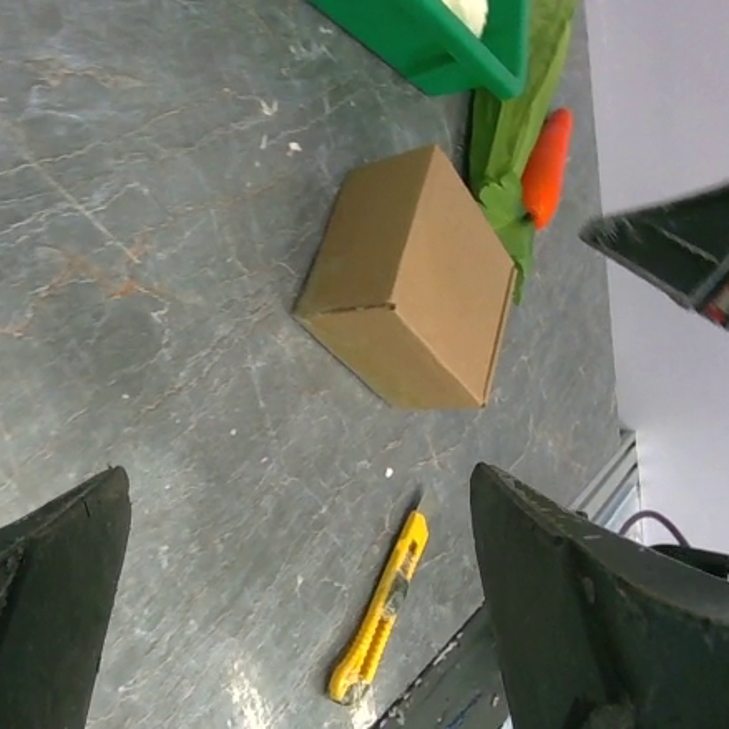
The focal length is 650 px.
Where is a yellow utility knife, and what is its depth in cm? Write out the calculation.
Location: (354, 673)
Edge pixels: (340, 701), (426, 523)
Size in pixels = sqrt((426 - 340)^2 + (701 - 523)^2) = 198 px
True size: about 12.5 cm
Depth = focal length * true size / size in pixels = 650 * 12.5 / 198 = 41.0 cm
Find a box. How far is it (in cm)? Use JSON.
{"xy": [406, 294], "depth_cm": 31.8}
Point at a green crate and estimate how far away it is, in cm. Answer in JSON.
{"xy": [414, 34], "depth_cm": 36.4}
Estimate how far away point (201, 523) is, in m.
0.30
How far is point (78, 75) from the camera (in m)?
0.25
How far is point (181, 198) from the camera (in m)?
0.29
